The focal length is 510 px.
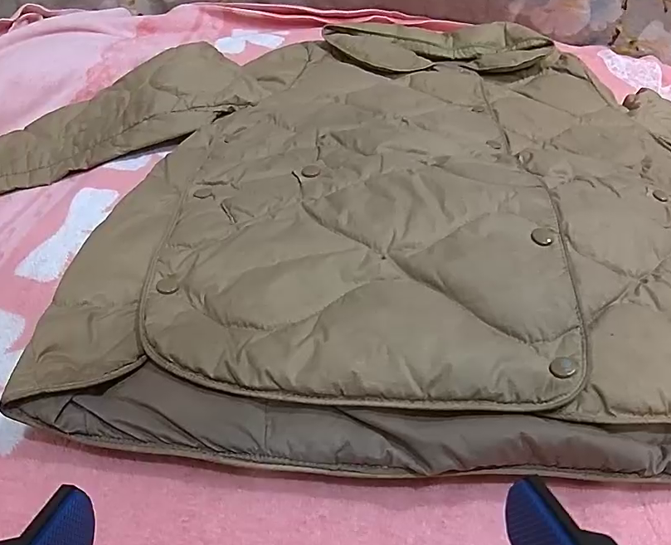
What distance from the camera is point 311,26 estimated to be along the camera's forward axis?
2.330ft

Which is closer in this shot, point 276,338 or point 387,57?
point 276,338

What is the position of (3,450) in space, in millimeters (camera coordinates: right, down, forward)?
(-174, 89, 214)

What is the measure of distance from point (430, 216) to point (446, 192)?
2.7 centimetres

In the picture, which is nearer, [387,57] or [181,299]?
[181,299]

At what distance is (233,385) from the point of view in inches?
8.70

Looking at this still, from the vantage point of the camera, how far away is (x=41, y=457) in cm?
21.3

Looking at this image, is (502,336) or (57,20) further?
(57,20)

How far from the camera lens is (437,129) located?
0.43m

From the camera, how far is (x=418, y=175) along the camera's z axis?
1.059ft

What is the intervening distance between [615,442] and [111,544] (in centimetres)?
22.5

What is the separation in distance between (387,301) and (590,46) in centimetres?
73.3

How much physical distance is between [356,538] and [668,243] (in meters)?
0.28

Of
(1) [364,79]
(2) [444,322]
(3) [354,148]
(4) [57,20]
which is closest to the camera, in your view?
(2) [444,322]

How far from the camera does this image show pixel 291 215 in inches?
12.33

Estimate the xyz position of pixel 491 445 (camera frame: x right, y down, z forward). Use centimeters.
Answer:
(6.4, 6.8, 19.0)

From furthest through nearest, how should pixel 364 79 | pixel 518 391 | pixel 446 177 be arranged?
pixel 364 79 → pixel 446 177 → pixel 518 391

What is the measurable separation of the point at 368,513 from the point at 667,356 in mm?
169

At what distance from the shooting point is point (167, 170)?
39.0 cm

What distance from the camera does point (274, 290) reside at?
0.26 m

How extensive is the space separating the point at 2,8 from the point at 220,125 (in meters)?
0.56

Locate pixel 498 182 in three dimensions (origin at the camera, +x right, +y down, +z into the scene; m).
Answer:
(0.105, -0.060, 0.315)

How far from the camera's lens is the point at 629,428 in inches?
7.95
